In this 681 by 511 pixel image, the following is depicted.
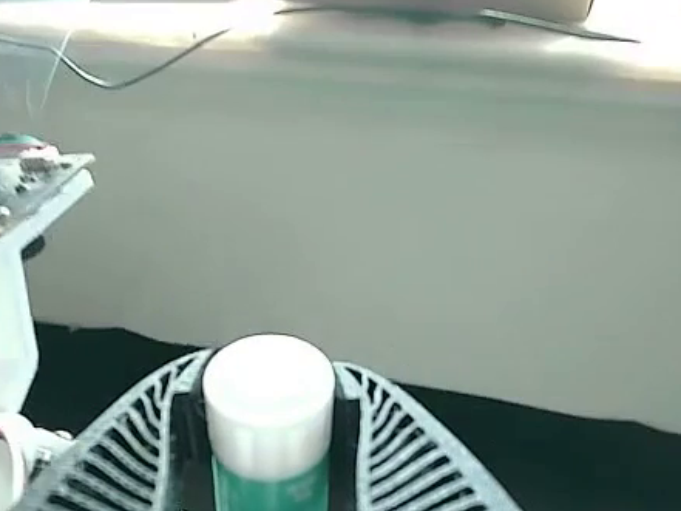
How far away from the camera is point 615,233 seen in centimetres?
41.4

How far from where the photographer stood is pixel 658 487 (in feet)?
1.502

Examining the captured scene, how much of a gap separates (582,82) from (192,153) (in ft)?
0.751

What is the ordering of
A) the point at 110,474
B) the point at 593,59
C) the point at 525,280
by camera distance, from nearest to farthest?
the point at 110,474 < the point at 593,59 < the point at 525,280

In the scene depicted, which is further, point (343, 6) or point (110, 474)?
point (343, 6)

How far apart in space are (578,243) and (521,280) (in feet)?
0.140

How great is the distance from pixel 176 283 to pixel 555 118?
0.932 ft

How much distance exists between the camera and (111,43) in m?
0.391

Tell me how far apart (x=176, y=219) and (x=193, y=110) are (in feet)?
0.298

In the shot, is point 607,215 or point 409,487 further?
point 607,215

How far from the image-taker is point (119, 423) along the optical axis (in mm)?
108

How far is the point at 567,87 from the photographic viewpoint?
356mm

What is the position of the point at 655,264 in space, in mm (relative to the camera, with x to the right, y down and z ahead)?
(181, 5, 422)

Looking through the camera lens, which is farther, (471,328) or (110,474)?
(471,328)

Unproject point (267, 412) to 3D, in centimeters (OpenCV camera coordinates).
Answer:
(-1.2, 2.6, 11.4)

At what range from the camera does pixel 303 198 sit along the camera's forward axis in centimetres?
44.5

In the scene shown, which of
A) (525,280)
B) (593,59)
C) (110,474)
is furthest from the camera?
(525,280)

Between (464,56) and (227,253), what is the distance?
0.214m

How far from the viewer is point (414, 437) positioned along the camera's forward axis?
106 millimetres

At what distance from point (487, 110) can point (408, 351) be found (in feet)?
0.633

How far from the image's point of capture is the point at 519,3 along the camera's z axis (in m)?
0.376

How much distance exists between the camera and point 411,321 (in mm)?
489

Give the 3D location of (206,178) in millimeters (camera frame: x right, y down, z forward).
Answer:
(-87, -50, 450)
